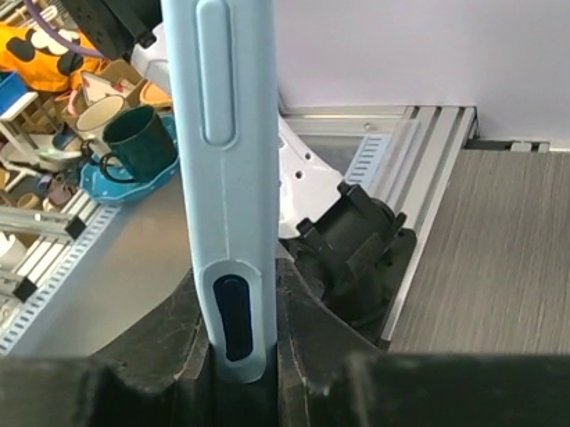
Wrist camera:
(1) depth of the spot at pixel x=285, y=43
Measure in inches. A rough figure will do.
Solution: approx. 29 inches
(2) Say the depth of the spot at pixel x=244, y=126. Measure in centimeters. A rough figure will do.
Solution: approx. 7 centimeters
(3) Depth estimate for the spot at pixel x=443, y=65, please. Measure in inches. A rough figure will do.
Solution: approx. 26 inches
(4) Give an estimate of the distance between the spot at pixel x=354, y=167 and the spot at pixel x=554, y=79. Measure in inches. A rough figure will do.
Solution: approx. 10 inches
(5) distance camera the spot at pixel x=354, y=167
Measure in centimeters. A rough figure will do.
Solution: approx. 69 centimeters
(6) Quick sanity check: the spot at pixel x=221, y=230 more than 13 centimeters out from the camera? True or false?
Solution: false
